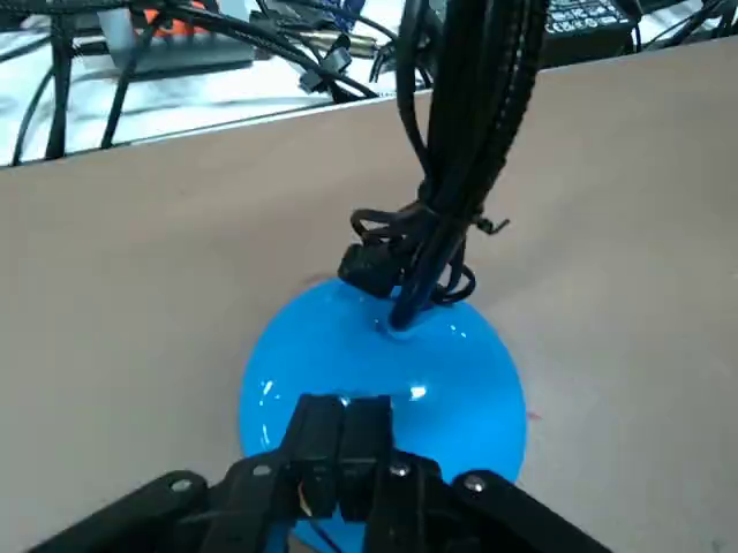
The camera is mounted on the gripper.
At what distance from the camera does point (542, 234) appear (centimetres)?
~28.8 centimetres
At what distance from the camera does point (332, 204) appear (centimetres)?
~27.4 centimetres
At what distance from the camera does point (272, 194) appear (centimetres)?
~27.1 centimetres
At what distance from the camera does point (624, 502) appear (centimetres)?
~21.7 centimetres
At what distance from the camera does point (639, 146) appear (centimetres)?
~34.2 centimetres
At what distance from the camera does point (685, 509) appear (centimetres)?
~22.0 centimetres
